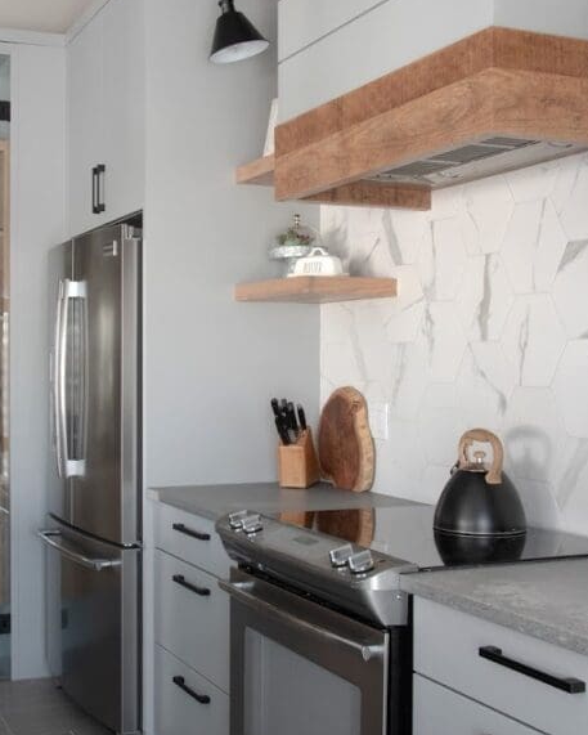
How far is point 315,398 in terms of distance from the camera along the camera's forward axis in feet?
13.1

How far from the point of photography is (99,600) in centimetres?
398

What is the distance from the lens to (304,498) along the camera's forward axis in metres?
3.53

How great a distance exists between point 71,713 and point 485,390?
6.66 ft

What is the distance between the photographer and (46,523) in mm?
4643

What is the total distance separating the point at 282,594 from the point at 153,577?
3.58 feet

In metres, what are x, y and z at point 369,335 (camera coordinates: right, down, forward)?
(0.23, -0.10, 3.70)

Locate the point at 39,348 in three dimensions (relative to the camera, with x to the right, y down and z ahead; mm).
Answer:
(-989, -74, 4730)

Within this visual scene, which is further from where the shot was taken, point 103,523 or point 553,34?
point 103,523

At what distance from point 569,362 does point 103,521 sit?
172cm

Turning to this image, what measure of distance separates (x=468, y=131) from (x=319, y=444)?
64.8 inches

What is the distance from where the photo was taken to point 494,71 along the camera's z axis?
2378mm

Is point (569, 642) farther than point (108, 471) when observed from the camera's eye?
No

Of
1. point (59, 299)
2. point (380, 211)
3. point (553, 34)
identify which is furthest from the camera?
point (59, 299)

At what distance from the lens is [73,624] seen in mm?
4257

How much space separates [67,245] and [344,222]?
42.2 inches

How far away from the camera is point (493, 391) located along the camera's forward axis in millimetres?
3107

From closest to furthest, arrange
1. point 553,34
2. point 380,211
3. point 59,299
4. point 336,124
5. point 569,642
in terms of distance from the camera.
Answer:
point 569,642, point 553,34, point 336,124, point 380,211, point 59,299

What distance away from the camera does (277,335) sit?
395 centimetres

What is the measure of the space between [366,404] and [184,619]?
32.1 inches

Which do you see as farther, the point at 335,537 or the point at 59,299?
the point at 59,299

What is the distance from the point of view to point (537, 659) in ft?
6.52

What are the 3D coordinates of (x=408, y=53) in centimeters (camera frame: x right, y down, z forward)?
(25, -69, 270)
